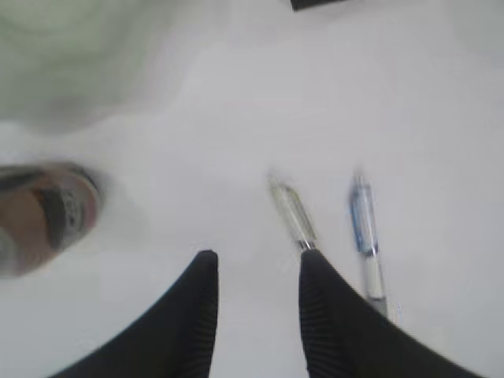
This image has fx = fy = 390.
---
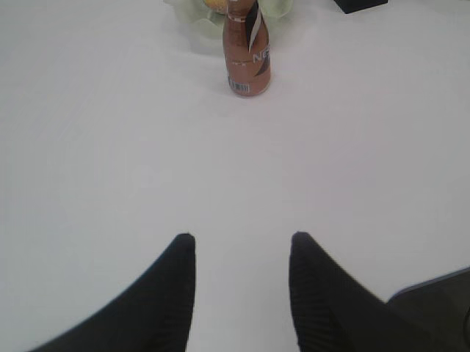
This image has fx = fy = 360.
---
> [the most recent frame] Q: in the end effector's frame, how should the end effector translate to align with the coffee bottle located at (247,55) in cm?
right: 1.1 cm / up: 3.9 cm
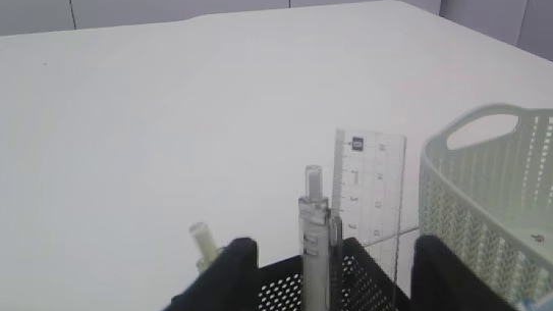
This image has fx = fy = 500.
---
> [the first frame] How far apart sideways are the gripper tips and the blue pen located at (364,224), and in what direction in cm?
right: 7.7 cm
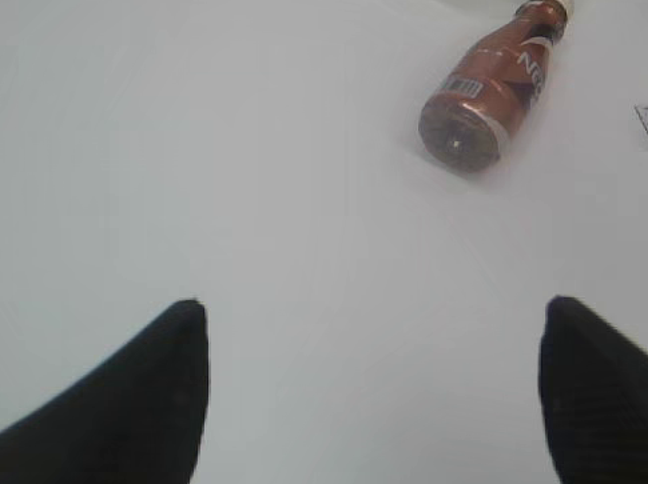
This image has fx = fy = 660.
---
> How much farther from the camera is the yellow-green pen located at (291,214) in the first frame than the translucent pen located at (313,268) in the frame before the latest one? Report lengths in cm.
9.8 cm
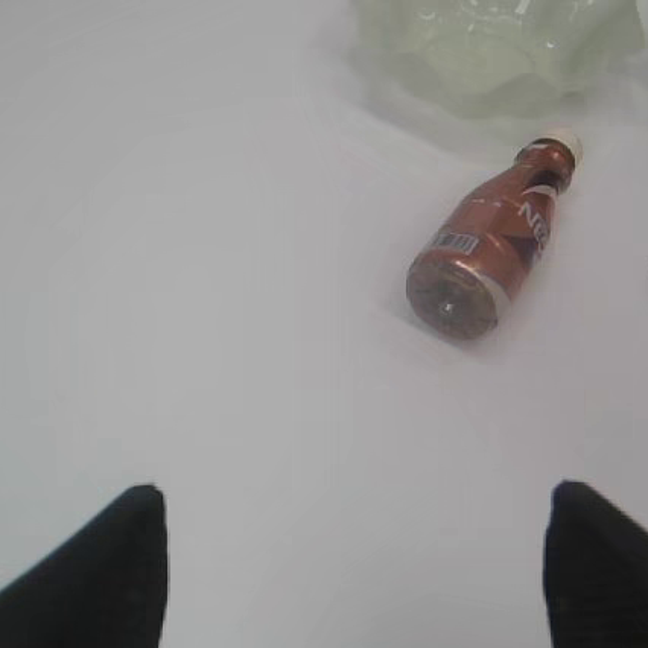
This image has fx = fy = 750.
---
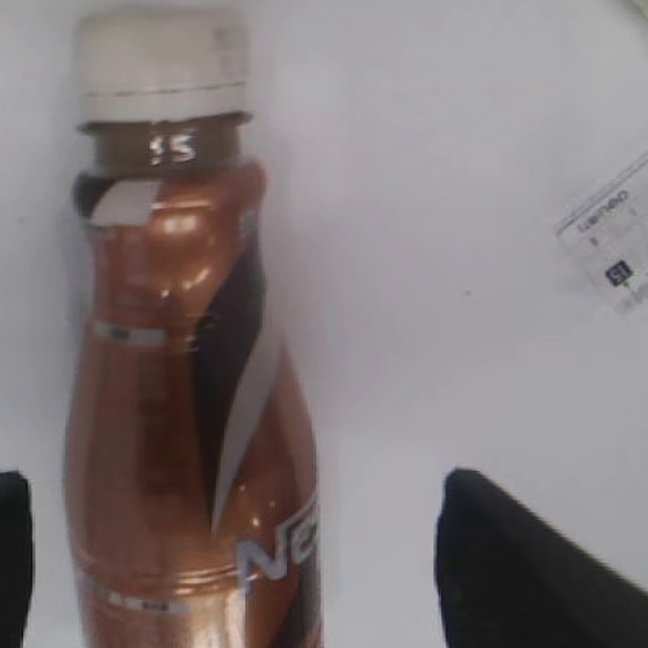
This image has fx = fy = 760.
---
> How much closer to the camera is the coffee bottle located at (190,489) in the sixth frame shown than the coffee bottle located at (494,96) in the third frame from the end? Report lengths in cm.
24.7 cm
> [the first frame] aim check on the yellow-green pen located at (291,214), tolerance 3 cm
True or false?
false
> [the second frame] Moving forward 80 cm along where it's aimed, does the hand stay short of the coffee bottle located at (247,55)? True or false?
false
